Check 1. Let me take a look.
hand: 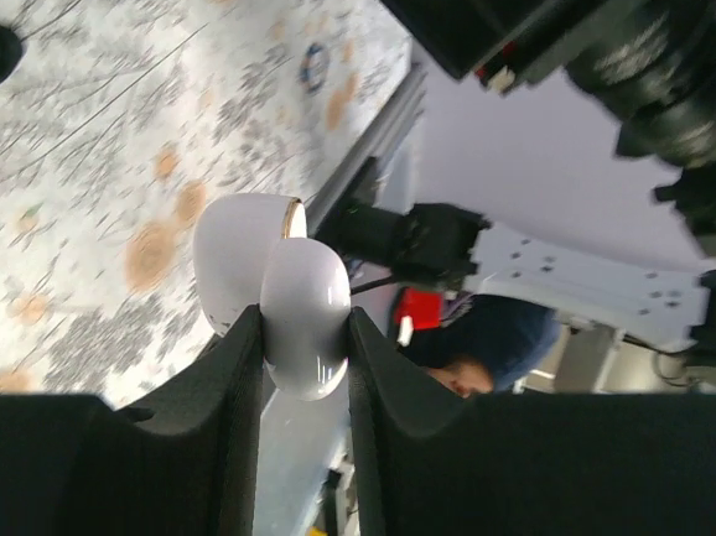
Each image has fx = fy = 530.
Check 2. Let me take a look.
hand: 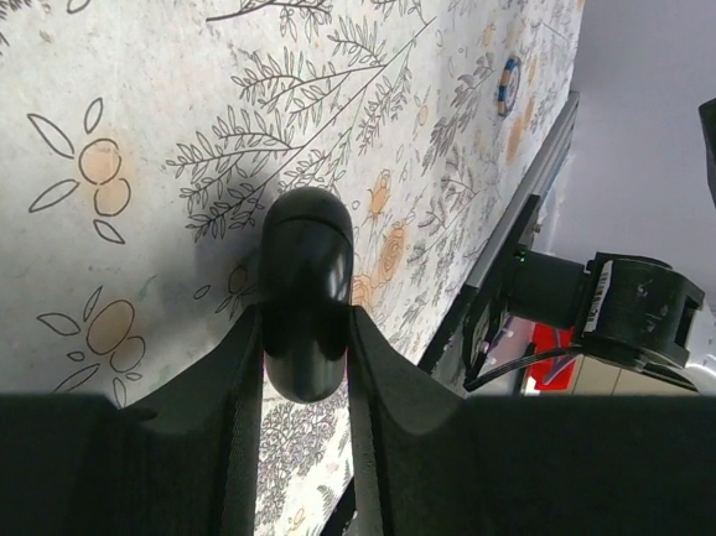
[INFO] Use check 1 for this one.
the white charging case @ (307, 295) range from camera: 0.127 m
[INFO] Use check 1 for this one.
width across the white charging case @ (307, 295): 0.020 m
